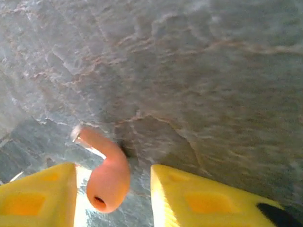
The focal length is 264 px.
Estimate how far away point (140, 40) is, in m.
0.069
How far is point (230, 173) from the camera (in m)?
0.070
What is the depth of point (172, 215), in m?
0.068
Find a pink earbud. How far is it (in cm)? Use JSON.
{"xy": [106, 183], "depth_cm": 9.6}
